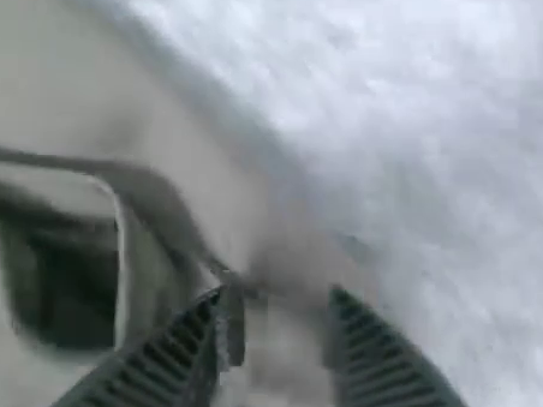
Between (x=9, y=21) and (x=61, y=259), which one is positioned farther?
(x=61, y=259)

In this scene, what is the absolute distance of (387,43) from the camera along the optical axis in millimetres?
130

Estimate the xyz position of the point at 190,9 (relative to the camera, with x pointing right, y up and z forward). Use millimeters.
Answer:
(-19, 45, 126)

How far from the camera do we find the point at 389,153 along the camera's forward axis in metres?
0.140

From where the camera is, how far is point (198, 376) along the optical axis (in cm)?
10.2

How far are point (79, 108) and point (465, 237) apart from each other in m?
0.105

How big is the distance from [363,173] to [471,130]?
0.096 ft

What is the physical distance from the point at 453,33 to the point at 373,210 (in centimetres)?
4.8

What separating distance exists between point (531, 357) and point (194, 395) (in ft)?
0.386

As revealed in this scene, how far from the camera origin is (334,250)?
0.145 m

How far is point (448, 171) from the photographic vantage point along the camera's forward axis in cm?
14.2

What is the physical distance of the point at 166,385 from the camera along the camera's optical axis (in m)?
0.096

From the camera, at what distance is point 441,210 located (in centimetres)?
14.6

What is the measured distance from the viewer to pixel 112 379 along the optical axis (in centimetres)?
9.5

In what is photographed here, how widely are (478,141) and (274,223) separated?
5.7cm

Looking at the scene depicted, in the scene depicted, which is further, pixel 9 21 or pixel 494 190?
pixel 494 190

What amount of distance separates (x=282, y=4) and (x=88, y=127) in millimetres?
54

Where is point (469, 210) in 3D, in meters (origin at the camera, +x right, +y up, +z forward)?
(0.054, -0.002, 0.146)

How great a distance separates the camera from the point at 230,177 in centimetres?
13.4

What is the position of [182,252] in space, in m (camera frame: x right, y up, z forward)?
(-0.023, -0.013, 0.142)

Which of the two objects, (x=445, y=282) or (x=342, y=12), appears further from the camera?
(x=445, y=282)
